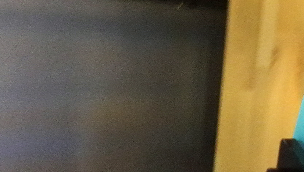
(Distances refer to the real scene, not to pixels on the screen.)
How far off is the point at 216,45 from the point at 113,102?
26.3 cm

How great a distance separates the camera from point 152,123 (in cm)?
77.2

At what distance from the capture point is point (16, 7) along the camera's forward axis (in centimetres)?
63.7

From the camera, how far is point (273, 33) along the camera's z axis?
0.57 m

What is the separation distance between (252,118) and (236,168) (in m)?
0.09

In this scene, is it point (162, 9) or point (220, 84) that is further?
point (220, 84)

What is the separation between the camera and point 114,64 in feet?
2.38

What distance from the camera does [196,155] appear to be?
836 millimetres

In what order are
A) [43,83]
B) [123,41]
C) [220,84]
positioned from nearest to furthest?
1. [43,83]
2. [123,41]
3. [220,84]

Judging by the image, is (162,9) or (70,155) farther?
(162,9)

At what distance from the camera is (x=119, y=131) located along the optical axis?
2.416 ft

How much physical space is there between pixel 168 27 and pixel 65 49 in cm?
21.2

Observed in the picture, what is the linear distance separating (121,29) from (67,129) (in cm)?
20.6

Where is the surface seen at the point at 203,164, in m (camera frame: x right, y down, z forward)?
(0.115, 0.174, 0.847)

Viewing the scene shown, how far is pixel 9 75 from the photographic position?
63.1 centimetres

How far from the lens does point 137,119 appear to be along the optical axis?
755 millimetres

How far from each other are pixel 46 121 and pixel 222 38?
0.41 metres

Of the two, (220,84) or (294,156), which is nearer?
(294,156)

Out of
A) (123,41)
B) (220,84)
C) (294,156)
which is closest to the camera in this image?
(294,156)

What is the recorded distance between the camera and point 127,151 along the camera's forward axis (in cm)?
74.6

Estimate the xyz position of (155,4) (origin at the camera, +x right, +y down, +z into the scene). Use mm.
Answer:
(7, -151, 760)

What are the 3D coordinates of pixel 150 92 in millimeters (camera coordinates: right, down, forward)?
(-3, 13, 767)

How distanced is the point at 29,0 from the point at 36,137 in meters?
0.22
